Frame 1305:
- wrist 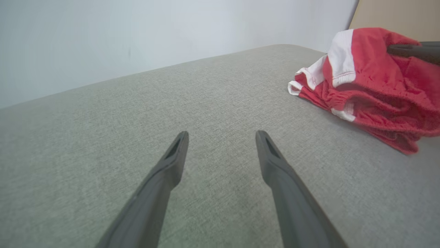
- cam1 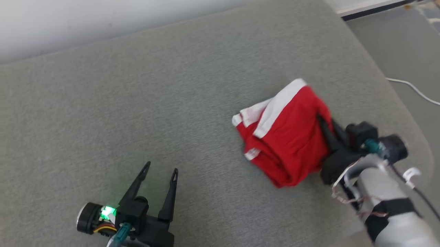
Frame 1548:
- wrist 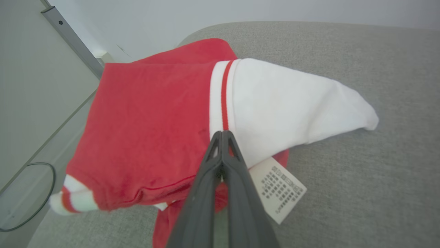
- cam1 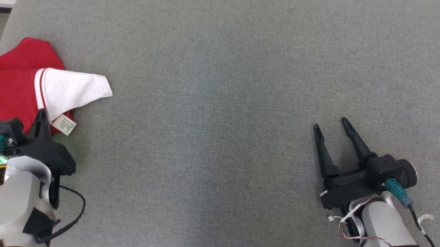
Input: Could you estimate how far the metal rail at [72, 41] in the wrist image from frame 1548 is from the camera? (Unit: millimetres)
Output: 571 mm
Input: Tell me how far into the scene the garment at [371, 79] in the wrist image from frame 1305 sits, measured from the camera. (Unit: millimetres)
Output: 185 mm
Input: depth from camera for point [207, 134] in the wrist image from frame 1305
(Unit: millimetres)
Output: 166 mm
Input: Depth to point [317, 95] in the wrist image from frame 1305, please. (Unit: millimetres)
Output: 219 mm
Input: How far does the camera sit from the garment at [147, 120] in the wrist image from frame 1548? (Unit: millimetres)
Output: 124 mm
